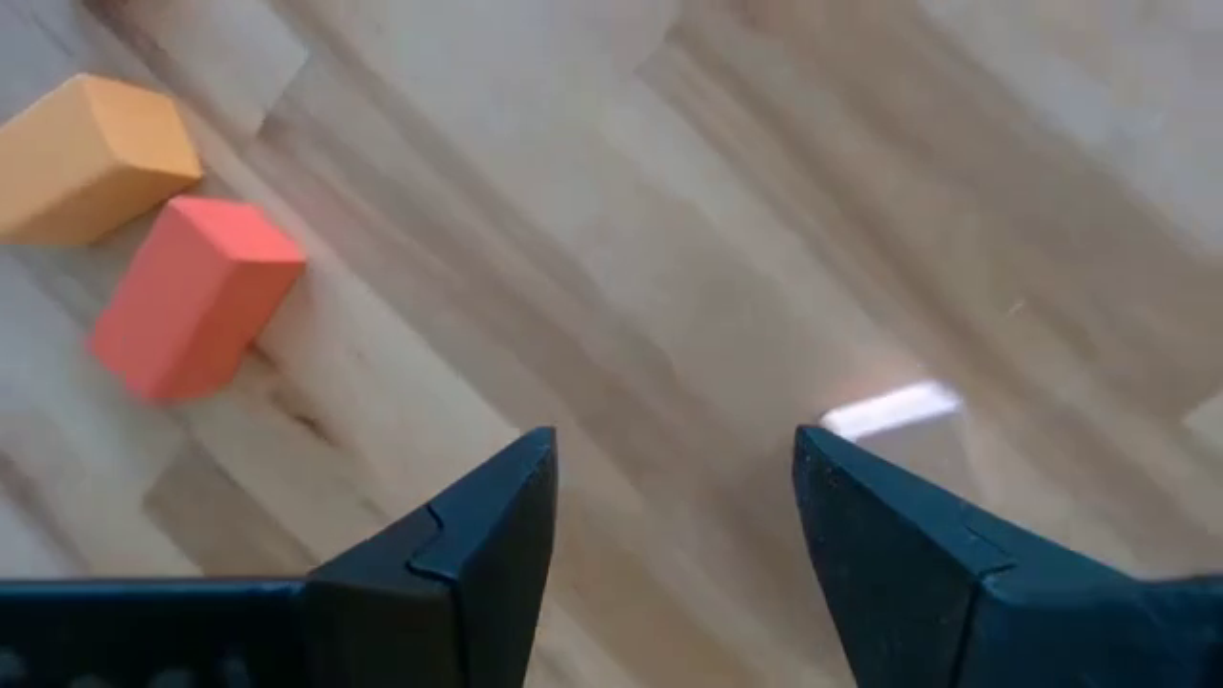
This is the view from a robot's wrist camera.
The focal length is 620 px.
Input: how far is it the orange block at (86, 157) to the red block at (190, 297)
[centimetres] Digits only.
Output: 5.4
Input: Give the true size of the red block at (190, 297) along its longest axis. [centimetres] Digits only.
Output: 6.8
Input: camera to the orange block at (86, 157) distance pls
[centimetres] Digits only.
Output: 18.5
